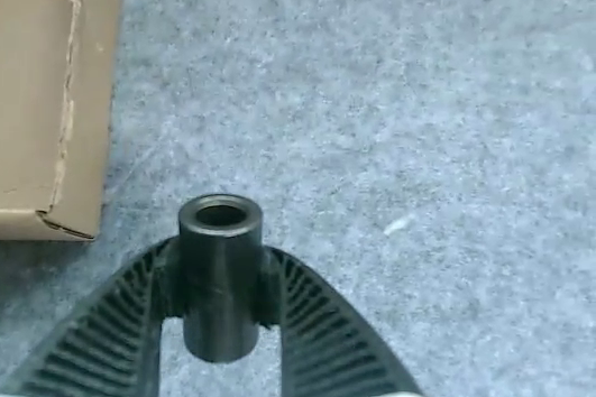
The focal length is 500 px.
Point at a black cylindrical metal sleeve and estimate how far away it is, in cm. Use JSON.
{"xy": [220, 247], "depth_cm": 10.8}
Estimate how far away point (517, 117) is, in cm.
21.0
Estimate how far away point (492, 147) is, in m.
0.207
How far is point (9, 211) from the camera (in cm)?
14.9
